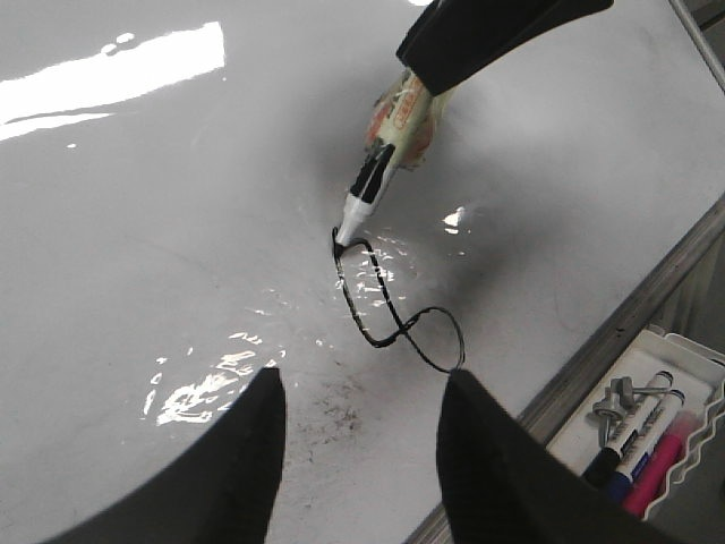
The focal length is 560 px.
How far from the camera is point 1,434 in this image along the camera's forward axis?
18.1 cm

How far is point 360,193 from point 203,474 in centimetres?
18.3

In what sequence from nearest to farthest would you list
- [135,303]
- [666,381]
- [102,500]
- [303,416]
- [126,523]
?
[126,523], [102,500], [135,303], [303,416], [666,381]

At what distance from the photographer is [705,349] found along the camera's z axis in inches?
25.43

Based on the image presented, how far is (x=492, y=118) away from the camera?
349 mm

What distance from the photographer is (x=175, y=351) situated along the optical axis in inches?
8.44

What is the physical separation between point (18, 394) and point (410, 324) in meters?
0.16

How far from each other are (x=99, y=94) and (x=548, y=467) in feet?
0.71

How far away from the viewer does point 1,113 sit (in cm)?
20.5

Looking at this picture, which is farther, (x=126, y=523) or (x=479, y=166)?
(x=479, y=166)

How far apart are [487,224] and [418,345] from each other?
0.09 metres

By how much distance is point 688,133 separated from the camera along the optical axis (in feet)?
1.55

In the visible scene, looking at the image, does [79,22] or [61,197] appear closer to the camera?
[61,197]

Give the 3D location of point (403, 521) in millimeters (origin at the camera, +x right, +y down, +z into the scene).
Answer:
(18, 119, 245)

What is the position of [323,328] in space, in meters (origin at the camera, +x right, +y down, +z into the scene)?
(-0.018, 0.035, 0.249)

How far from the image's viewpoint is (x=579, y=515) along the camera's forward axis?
0.07m

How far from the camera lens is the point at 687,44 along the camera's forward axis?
1.705ft

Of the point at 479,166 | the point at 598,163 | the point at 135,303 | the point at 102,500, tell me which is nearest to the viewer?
the point at 102,500

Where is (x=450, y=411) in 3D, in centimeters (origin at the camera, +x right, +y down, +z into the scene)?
(1.6, 3.0, 10.3)

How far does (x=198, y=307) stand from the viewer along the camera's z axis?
223 mm

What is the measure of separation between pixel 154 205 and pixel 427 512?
17.8 cm

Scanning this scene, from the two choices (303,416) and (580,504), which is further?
(303,416)

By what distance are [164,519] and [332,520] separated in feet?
0.60
